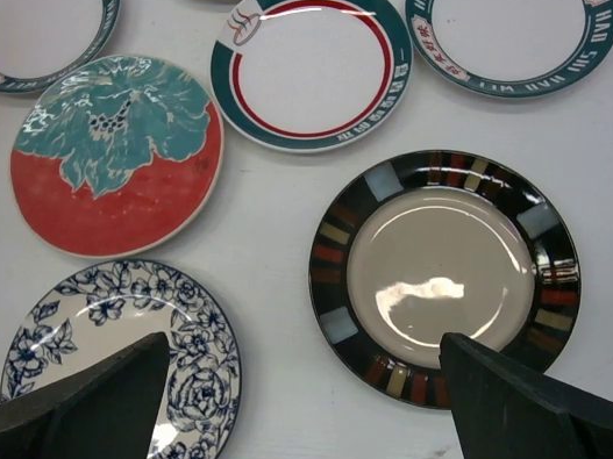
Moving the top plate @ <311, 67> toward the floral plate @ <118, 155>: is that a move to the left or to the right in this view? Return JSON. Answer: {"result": "left"}
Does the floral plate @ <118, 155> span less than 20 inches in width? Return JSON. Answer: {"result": true}
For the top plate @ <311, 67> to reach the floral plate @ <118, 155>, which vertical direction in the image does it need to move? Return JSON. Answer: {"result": "down"}
